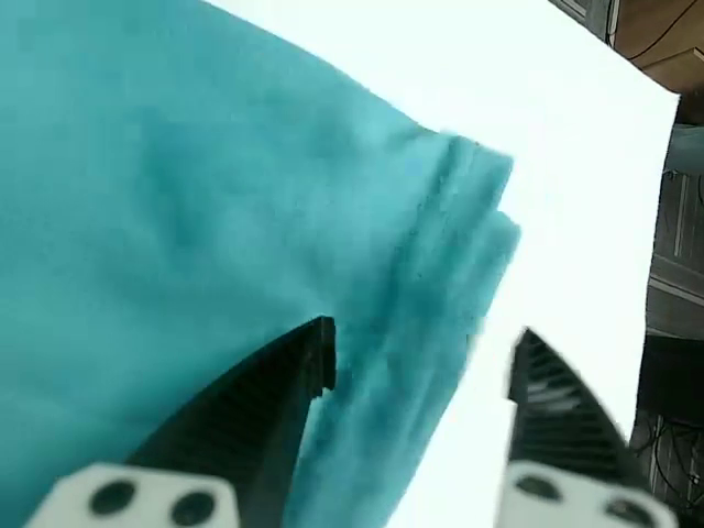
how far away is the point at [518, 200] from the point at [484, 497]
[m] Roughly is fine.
0.17 metres

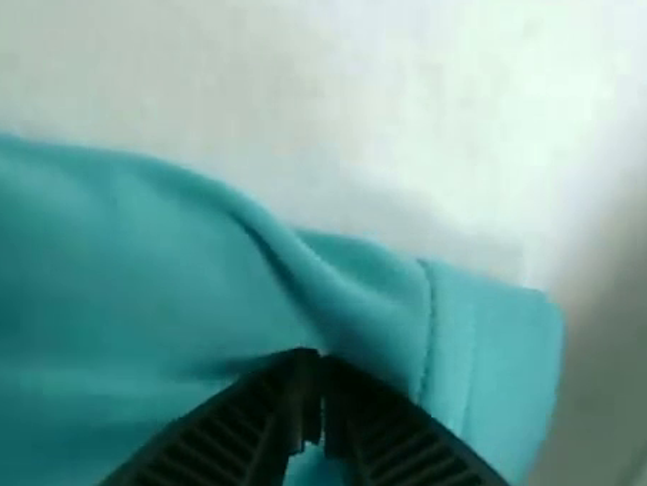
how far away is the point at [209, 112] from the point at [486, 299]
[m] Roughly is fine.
0.06 metres

